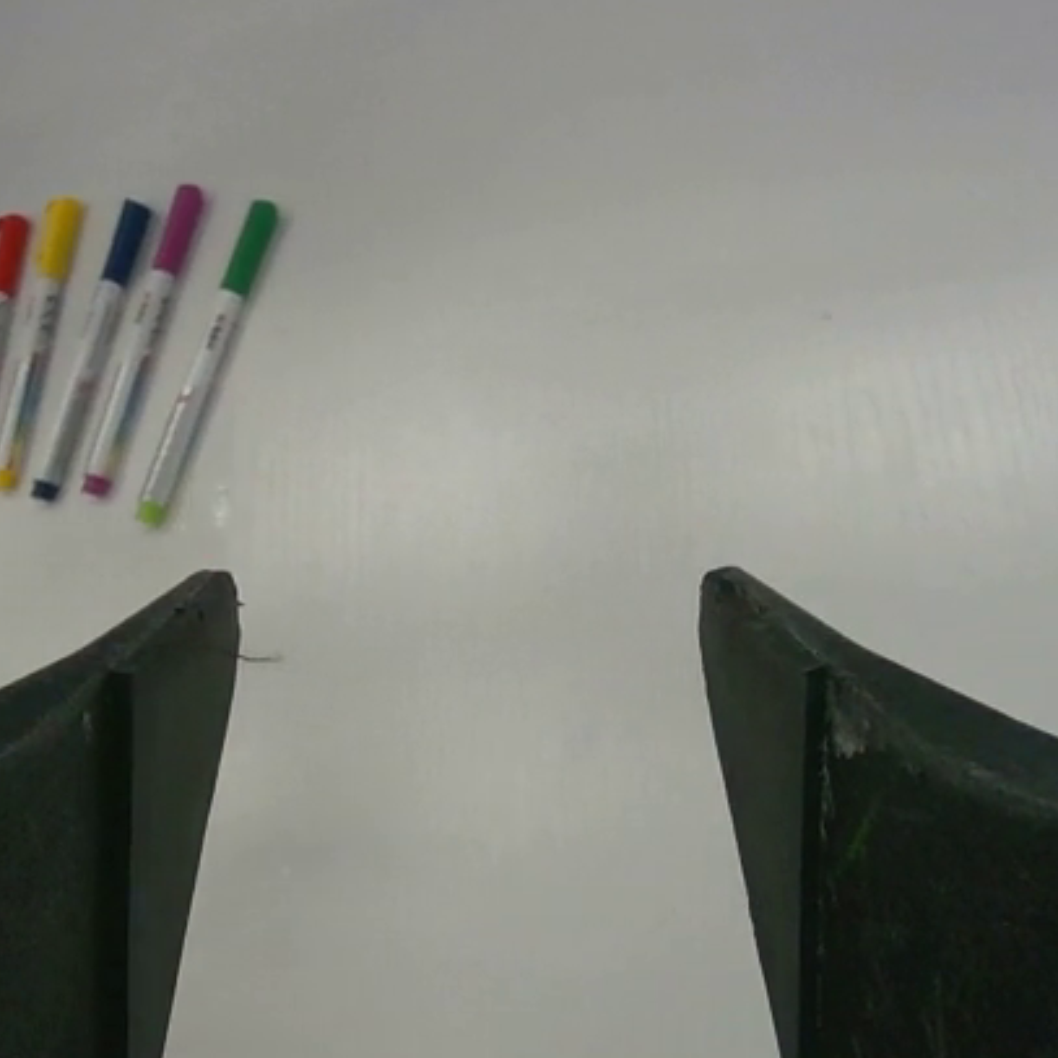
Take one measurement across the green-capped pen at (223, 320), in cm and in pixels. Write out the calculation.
Physical size: about 14.1 cm
Edges: (147, 522), (267, 204)
Apparent size = sqrt((267 - 147)^2 + (522 - 204)^2) = 340 px
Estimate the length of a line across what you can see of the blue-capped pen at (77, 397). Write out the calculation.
Physical size: about 13.7 cm
Edges: (44, 501), (139, 206)
Apparent size = sqrt((139 - 44)^2 + (501 - 206)^2) = 310 px
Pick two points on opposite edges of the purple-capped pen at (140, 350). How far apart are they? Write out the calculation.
Physical size: about 14.2 cm
Edges: (95, 494), (193, 184)
Apparent size = sqrt((193 - 95)^2 + (494 - 184)^2) = 325 px
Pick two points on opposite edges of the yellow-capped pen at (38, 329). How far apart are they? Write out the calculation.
Physical size: about 14.1 cm
Edges: (4, 491), (66, 198)
Apparent size = sqrt((66 - 4)^2 + (491 - 198)^2) = 299 px
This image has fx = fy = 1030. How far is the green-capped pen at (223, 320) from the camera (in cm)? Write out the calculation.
Depth = focal length * physical size / apparent size = 1030 * 14.1 / 340 = 42.7 cm
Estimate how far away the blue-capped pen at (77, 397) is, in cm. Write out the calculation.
Depth = focal length * physical size / apparent size = 1030 * 13.7 / 310 = 45.5 cm
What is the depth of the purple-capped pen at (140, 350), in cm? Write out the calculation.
Depth = focal length * physical size / apparent size = 1030 * 14.2 / 325 = 45.0 cm
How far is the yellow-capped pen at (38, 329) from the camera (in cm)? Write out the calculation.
Depth = focal length * physical size / apparent size = 1030 * 14.1 / 299 = 48.6 cm
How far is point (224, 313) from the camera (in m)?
0.421
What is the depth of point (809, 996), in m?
0.101
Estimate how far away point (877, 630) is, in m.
0.300
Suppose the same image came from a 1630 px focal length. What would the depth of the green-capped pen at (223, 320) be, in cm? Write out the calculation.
Depth = focal length * physical size / apparent size = 1630 * 14.1 / 340 = 67.6 cm
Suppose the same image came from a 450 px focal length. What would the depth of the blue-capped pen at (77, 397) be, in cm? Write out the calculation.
Depth = focal length * physical size / apparent size = 450 * 13.7 / 310 = 19.9 cm
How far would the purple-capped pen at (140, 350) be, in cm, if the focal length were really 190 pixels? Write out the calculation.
Depth = focal length * physical size / apparent size = 190 * 14.2 / 325 = 8.3 cm
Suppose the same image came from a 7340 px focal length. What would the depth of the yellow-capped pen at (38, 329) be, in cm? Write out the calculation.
Depth = focal length * physical size / apparent size = 7340 * 14.1 / 299 = 346.1 cm
